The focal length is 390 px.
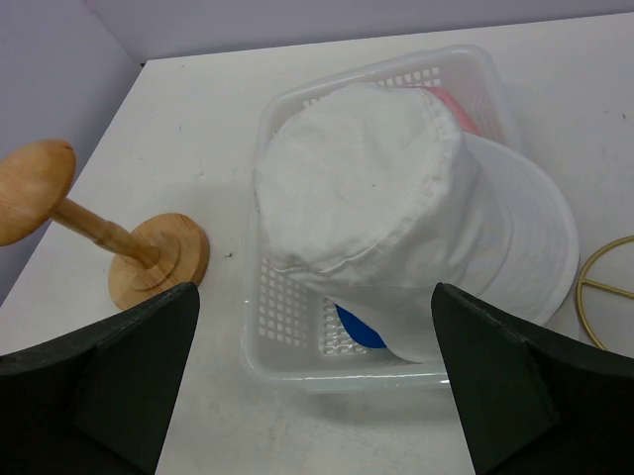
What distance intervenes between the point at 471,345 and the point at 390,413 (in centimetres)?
30.1

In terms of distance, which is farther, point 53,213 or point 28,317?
point 28,317

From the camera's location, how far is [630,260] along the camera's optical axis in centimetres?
36.5

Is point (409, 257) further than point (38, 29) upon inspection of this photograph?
No

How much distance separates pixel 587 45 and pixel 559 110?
0.364 feet

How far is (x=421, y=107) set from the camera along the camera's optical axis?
24.5cm

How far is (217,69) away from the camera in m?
0.736

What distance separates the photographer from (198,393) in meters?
0.449

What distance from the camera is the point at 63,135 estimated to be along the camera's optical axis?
0.744 m

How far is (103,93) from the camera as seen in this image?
2.652ft

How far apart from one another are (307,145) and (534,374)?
222mm

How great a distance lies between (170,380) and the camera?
12.4cm

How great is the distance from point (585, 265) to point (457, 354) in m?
0.335

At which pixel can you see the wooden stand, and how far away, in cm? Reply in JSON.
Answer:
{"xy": [99, 232], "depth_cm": 44.7}

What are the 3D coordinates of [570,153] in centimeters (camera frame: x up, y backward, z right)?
(9.2, -43.3, 28.6)

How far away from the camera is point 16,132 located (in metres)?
0.670

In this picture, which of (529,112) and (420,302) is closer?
(420,302)

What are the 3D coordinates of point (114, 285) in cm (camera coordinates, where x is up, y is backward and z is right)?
(-6.9, -54.1, -28.0)
